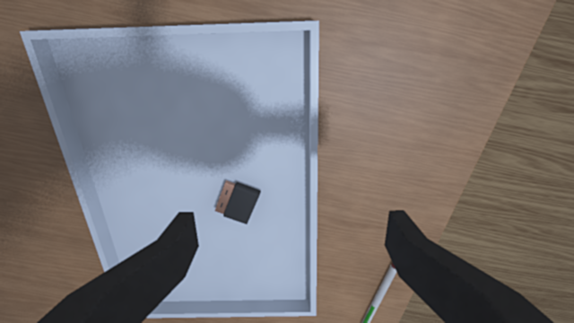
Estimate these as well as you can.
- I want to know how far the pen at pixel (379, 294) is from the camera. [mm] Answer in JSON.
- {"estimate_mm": 314}
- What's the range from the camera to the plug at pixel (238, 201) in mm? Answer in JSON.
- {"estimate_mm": 265}
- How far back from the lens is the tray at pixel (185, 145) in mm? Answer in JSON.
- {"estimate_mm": 254}
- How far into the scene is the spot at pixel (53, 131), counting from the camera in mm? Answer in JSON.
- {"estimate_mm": 253}
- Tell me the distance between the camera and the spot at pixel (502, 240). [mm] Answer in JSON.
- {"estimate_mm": 1177}
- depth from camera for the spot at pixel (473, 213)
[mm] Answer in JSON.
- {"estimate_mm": 1129}
